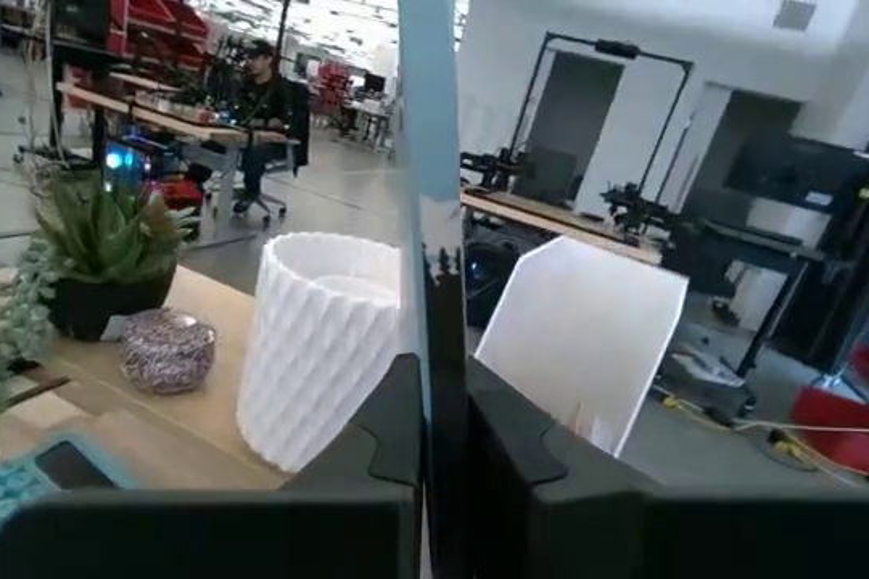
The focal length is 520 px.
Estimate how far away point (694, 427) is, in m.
2.787
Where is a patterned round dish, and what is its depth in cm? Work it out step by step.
Location: (168, 340)
Opposite edges: (123, 351), (214, 351)
Apparent size = 214 - 123 = 91 px
Actual size ≈ 5.7 cm
Distance = focal length × actual size / apparent size = 520 × 5.7 / 91 = 32.6 cm
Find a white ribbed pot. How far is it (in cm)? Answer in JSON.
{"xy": [325, 340], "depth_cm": 27.1}
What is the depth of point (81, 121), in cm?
396.1
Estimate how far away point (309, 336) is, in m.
0.273
